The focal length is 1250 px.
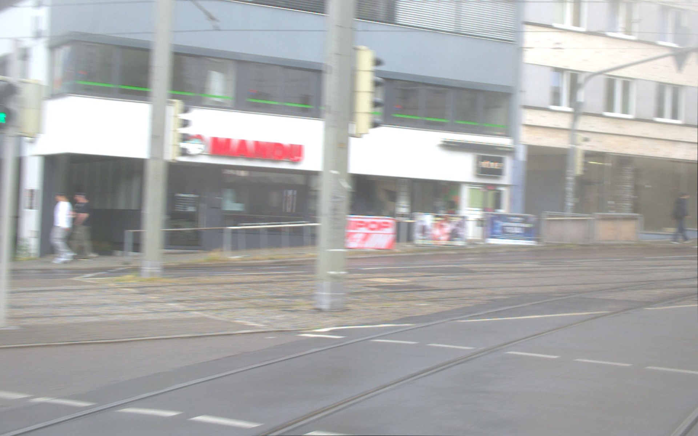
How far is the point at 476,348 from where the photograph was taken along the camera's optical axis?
12.4 metres

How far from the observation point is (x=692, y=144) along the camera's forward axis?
44.8 meters

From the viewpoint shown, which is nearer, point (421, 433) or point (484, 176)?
point (421, 433)

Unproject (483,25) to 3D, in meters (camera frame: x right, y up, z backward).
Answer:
(4.38, 5.99, -39.86)

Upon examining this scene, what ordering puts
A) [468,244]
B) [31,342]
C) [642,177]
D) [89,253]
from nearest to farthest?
[31,342] → [89,253] → [468,244] → [642,177]

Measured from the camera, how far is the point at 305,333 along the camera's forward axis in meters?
13.4

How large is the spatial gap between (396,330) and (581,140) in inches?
1020

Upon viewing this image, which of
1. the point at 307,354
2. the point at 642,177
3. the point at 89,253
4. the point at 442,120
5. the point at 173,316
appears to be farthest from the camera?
the point at 642,177

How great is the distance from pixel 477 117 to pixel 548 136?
2.72 metres

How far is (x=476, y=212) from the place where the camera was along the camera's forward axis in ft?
131

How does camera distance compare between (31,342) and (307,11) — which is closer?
(31,342)

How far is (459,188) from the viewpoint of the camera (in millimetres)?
40789

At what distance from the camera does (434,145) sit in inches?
1534

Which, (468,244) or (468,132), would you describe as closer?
(468,244)

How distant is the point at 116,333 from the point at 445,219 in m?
22.8

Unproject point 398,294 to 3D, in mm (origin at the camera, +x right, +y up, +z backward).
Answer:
(772, -1207, -18692)

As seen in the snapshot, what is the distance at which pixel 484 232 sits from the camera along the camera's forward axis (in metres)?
36.2

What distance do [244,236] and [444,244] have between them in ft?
20.0

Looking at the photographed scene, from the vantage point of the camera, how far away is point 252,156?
117ft

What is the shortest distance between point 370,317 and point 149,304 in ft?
12.1

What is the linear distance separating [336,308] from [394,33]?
23551 millimetres

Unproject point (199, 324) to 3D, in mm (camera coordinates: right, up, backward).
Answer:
(-1686, -1258, -14268)

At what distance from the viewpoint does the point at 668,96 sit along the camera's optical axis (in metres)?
49.3
